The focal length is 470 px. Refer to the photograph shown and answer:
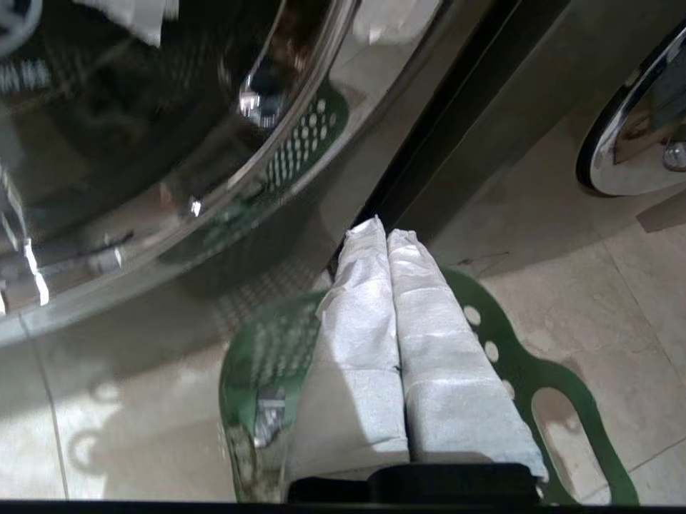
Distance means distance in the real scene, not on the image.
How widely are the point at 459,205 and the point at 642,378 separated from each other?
683 millimetres

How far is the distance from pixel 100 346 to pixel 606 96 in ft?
1.71

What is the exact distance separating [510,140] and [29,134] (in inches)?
14.31

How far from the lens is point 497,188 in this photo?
501mm

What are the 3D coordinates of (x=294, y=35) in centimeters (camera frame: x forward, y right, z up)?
(21.2, -2.3, 10.2)

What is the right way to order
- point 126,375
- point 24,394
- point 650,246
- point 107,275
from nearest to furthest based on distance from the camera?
1. point 107,275
2. point 24,394
3. point 126,375
4. point 650,246

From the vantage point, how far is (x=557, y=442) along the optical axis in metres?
0.80

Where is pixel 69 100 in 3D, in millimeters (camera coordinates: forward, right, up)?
(189, -113, 65)

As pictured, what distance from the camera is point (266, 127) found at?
25.7 cm

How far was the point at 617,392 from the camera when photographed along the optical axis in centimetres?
88.2

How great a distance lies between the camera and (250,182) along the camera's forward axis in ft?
0.97

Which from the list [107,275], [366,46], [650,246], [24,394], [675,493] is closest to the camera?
[366,46]

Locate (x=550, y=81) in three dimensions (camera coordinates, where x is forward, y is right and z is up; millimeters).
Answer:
(347, 155, 132)

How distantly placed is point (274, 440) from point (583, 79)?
1.801ft

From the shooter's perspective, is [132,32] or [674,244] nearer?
[132,32]

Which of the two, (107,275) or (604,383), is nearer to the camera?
(107,275)

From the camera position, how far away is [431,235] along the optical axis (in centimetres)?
57.8

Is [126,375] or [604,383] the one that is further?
[604,383]

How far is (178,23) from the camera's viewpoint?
0.18 meters

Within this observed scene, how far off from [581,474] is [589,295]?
0.36 meters

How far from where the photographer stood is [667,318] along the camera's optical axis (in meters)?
1.01

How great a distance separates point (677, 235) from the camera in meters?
1.14

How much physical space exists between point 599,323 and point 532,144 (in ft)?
2.19
